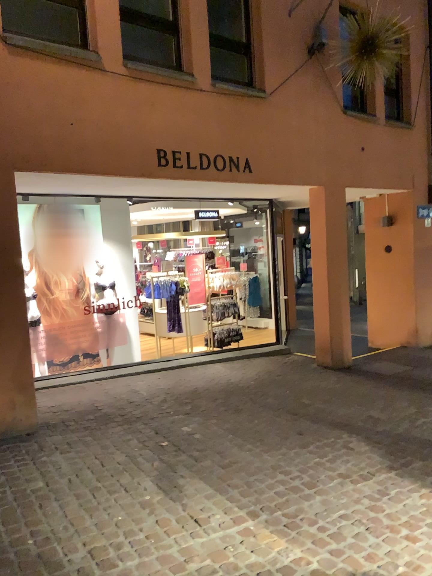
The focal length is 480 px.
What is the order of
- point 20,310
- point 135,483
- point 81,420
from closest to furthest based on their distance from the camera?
1. point 135,483
2. point 20,310
3. point 81,420

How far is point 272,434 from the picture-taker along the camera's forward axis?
13.5ft

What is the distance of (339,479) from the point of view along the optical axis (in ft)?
10.8

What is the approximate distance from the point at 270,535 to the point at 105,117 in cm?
371

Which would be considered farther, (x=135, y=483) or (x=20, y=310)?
(x=20, y=310)

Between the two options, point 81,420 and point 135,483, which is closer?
point 135,483

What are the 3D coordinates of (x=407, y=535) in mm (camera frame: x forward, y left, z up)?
(2613, -1053, -1390)

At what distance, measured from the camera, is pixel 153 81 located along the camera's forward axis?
4801 mm

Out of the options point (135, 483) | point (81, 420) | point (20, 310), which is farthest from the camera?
point (81, 420)

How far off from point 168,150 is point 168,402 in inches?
102

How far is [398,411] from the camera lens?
4.70 m

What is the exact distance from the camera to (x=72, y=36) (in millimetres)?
4188

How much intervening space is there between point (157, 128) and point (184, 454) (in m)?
3.13

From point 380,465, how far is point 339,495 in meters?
0.61

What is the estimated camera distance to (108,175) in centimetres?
450

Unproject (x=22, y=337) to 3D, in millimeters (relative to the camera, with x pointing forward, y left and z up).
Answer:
(3998, 1613, -468)

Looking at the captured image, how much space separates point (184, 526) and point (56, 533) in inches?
27.2

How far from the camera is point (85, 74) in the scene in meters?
4.32

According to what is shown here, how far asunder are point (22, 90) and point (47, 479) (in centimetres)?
303

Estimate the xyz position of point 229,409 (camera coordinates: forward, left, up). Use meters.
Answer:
(4.73, -0.14, -1.27)

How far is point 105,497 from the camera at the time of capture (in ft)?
9.68

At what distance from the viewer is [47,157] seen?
4.11 metres
